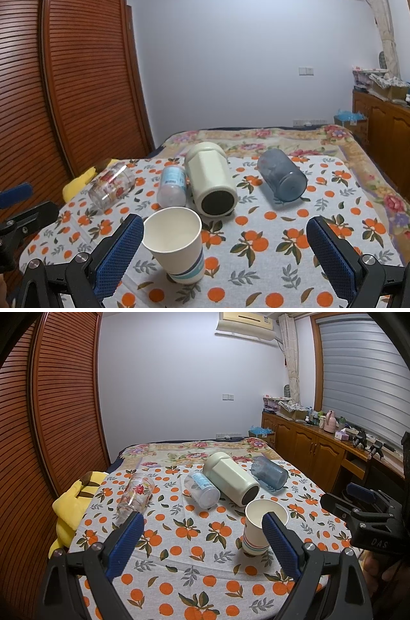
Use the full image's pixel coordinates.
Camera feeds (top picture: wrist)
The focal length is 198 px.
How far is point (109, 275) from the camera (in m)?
0.063
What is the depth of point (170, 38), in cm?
195.3
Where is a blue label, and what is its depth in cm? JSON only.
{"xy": [172, 186], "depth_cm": 33.6}
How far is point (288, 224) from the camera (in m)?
0.293
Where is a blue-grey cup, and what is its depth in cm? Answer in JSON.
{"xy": [282, 174], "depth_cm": 33.0}
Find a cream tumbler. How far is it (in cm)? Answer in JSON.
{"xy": [211, 178], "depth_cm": 31.2}
